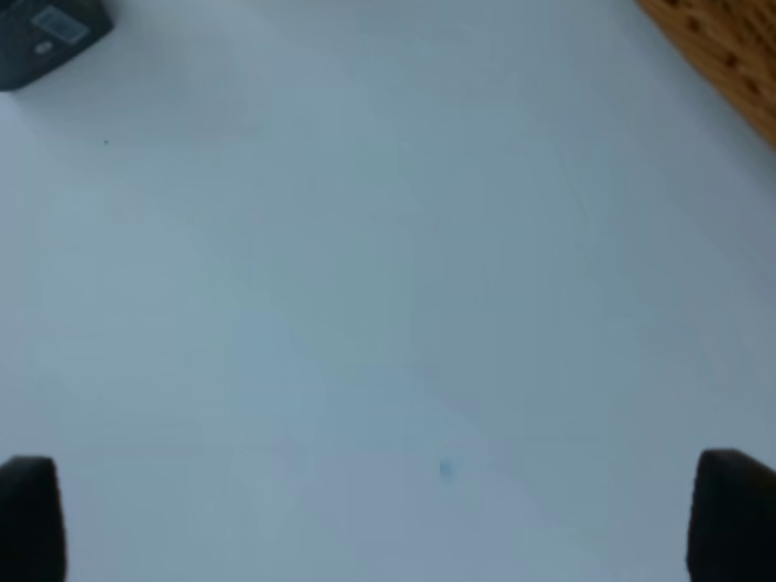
Q: What is the forward (approach-axis) distance from the jaw tips to the orange-tan basket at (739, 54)? Use a full sentence.
A: The remaining forward travel before the fingers are even with the orange-tan basket is 214 mm.
Q: What side-to-side motion aligns the claw with the orange-tan basket? Use a full sentence.
A: Centering the tool tip on the orange-tan basket calls for a sideways translation of 141 mm right.
Q: In the wrist-mounted camera's frame, is an up or a down shift needed to point at the orange-tan basket? Use a full sentence.
A: To be aimed dead at the orange-tan basket, I should move in my camera view up.
